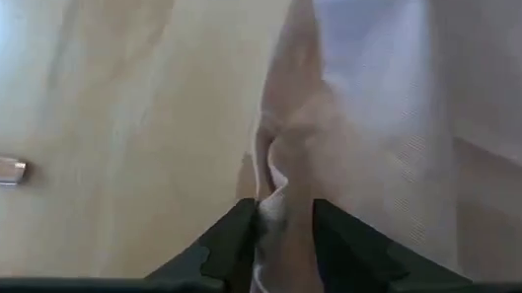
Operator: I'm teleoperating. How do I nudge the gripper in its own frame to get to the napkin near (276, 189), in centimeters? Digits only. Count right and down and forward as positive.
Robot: [-0.2, -0.6, +0.7]
